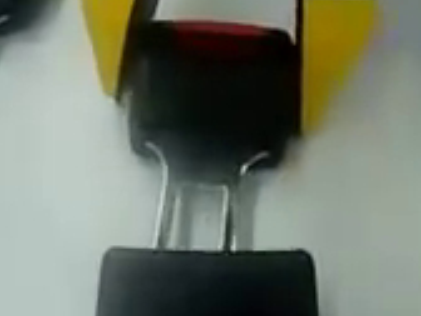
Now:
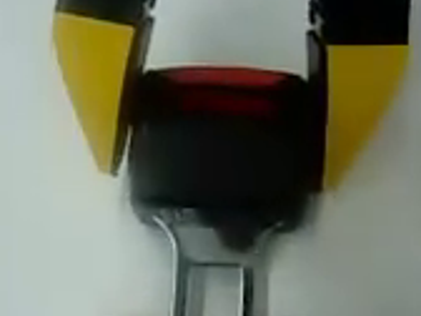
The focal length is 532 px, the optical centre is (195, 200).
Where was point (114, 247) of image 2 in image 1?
out of view
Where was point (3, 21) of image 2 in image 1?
out of view
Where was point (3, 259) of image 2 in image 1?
out of view
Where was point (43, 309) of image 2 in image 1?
out of view
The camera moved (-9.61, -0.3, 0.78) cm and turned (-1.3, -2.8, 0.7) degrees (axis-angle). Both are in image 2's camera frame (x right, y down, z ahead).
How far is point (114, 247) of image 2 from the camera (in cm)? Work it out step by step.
Same point in image 1: out of view, so can't triangulate
Depth by eye ≈ 15.1 cm
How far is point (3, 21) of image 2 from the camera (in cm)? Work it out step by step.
Same point in image 1: out of view, so can't triangulate
Depth by eye ≈ 20.1 cm
